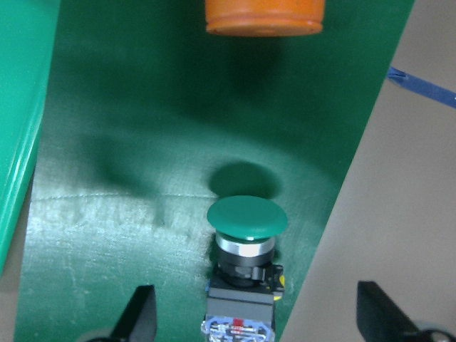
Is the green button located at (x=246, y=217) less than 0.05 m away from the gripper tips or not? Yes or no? yes
